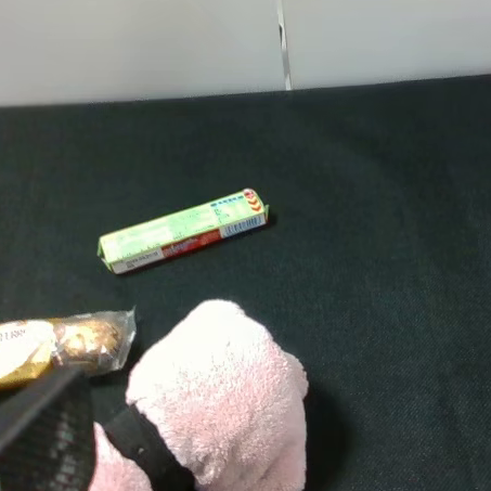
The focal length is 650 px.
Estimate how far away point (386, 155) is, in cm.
59.2
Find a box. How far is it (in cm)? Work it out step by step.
Position in the image: (181, 232)
Edge pixels: (176, 211), (189, 250)
Apparent span = sqrt((189 - 176)**2 + (250 - 211)**2) = 41 px
True span ~ 3.4 cm
Depth = focal length * true span / apparent span = 650 * 3.4 / 41 = 53.9 cm
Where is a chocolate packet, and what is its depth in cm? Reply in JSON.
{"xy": [46, 348], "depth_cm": 43.2}
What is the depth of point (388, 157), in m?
0.589
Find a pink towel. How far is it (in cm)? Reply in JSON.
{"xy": [219, 408], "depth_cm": 34.8}
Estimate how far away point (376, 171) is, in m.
0.577
